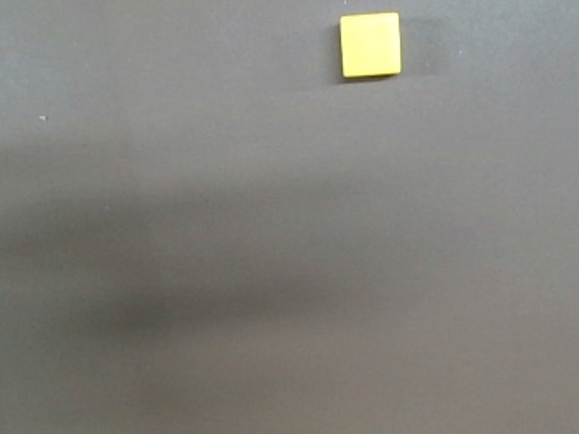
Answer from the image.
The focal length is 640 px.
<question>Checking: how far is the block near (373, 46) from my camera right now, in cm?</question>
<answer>55.5 centimeters</answer>
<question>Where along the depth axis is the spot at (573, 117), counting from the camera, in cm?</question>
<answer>57.3 centimeters</answer>
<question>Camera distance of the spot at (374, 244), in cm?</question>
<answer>62.5 centimeters</answer>
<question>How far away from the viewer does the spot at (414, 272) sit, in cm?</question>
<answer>62.6 centimeters</answer>
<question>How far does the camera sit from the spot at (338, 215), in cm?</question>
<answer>62.3 centimeters</answer>
